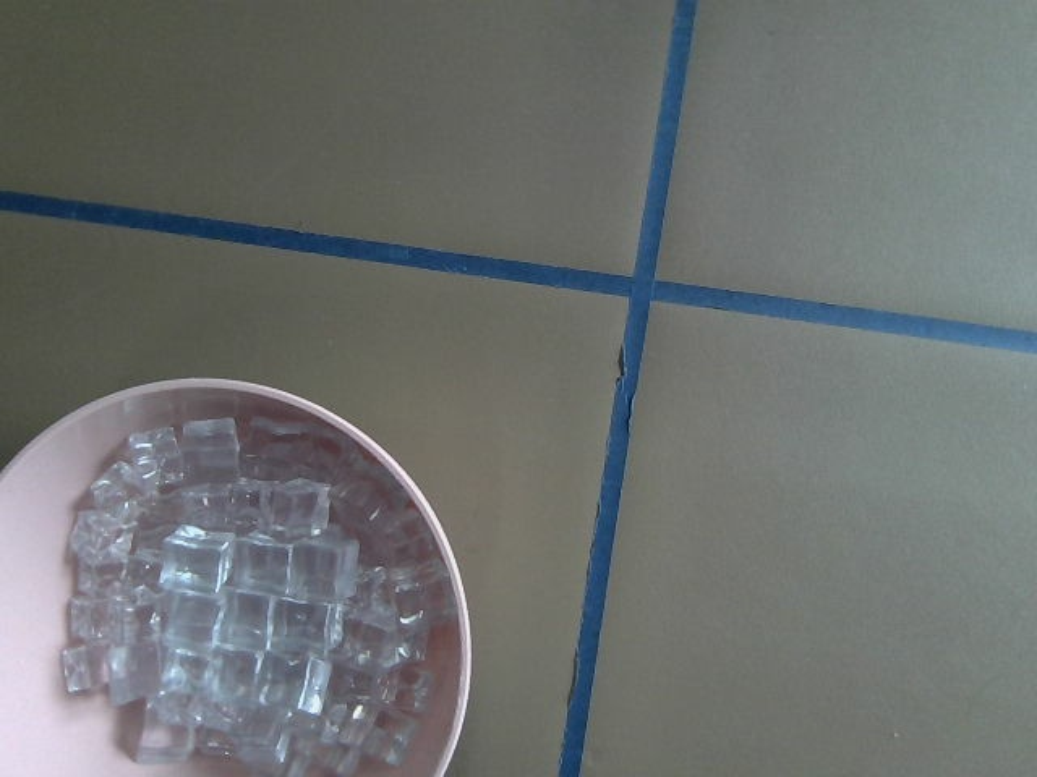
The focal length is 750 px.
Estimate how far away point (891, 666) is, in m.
0.360
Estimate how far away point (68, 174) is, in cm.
38.1
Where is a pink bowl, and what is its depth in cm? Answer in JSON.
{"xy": [62, 735], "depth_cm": 31.9}
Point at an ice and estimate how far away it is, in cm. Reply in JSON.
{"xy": [196, 554], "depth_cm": 31.6}
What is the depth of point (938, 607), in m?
0.359
